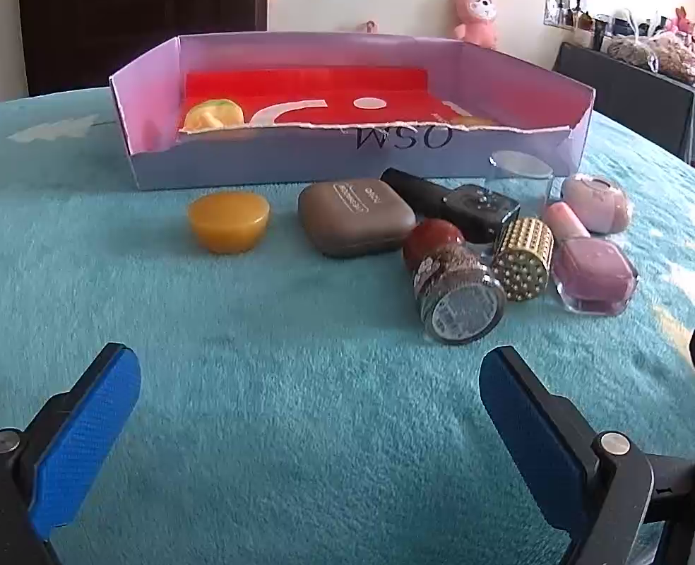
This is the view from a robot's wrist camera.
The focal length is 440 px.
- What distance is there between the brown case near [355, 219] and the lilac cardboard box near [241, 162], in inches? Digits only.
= 3.2
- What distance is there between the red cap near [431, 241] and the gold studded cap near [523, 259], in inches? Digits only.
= 1.5
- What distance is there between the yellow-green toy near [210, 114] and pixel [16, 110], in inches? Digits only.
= 13.9
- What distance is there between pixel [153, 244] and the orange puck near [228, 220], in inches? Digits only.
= 1.6
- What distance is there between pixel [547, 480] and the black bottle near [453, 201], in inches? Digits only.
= 5.9
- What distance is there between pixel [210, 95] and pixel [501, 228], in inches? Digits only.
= 12.5
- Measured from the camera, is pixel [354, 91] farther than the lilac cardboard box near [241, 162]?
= Yep
